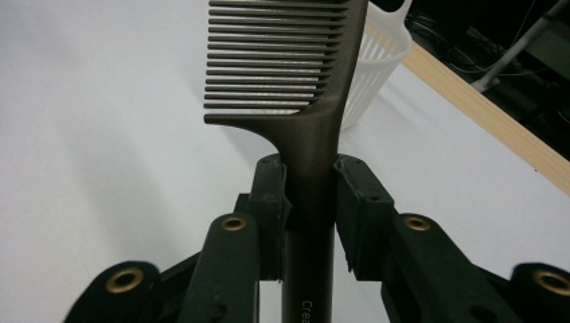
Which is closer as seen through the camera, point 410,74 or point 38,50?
point 38,50

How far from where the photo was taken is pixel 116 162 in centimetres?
22.4

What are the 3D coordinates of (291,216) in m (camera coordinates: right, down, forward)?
(0.002, 0.018, 0.094)

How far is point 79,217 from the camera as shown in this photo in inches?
7.76

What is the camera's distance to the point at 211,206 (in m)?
0.218

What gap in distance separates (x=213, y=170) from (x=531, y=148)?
377 mm

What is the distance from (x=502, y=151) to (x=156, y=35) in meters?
0.386

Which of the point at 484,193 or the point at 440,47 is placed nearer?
the point at 484,193

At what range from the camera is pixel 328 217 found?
94mm

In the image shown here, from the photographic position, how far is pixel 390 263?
0.071 meters

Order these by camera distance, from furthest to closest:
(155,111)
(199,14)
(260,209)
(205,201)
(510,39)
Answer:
(510,39), (199,14), (155,111), (205,201), (260,209)

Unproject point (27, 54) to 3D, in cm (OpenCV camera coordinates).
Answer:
(-23.5, -9.7, 26.5)

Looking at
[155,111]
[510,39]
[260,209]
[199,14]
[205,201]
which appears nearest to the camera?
[260,209]

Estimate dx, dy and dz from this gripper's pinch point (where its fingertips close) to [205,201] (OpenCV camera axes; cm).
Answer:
(-6.8, 2.4, 10.7)

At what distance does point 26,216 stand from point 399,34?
29.4 cm

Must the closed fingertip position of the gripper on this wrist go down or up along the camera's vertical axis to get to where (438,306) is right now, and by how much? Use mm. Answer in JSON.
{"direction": "down", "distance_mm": 17}

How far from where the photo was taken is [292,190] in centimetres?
9.3

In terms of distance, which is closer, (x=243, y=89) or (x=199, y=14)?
(x=243, y=89)

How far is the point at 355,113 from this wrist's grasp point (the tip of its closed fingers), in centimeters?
15.9

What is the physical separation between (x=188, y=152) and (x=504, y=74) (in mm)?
1685

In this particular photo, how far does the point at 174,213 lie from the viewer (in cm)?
21.0

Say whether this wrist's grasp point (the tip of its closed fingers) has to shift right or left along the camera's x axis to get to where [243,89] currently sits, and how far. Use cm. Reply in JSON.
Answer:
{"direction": "left", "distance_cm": 2.2}

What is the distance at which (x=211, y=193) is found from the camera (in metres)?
0.224

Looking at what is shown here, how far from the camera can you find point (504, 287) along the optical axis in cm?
6.2

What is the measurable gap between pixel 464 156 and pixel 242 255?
0.301m

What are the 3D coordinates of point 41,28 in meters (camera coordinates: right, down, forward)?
(-0.239, -0.130, 0.285)

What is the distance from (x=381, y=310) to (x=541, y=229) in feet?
0.599
